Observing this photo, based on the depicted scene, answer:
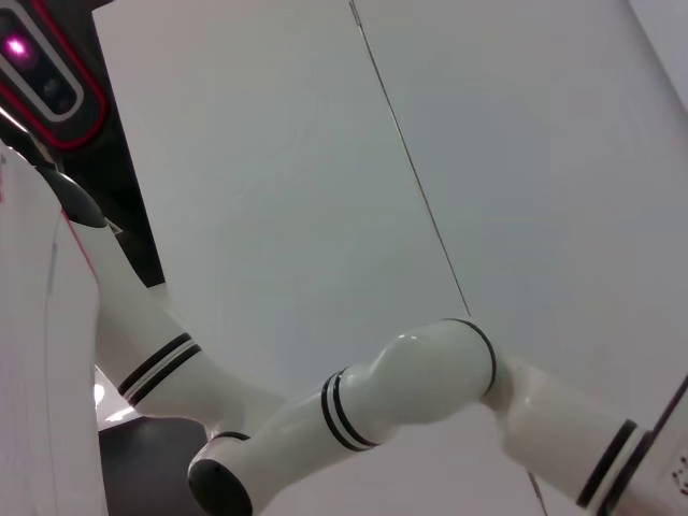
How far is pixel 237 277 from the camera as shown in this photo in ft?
3.130

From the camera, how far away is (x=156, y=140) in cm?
102.6

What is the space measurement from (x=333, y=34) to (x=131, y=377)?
0.618 metres

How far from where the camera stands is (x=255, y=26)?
1.004 meters

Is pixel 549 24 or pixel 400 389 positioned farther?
pixel 549 24

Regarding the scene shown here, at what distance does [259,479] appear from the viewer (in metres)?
0.543

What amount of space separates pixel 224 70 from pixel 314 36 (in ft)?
0.499

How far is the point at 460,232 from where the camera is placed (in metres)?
0.894

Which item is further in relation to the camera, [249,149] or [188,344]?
[249,149]

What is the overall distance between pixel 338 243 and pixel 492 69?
0.323 metres

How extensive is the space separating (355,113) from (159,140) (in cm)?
31.6

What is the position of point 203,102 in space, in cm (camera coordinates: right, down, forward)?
(-22.9, -24.4, 101.7)

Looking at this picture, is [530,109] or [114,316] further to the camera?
[530,109]

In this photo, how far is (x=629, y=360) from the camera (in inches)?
32.45

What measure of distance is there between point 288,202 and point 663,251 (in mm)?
510

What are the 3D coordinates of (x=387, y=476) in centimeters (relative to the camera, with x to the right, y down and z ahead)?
(4.8, 28.5, 85.9)

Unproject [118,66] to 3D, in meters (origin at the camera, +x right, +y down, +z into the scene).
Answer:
(-0.375, -0.313, 1.061)

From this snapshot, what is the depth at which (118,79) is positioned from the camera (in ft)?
3.471

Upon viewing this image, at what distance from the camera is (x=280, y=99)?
0.985 meters

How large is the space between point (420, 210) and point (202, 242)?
0.329 m

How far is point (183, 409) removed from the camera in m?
0.574
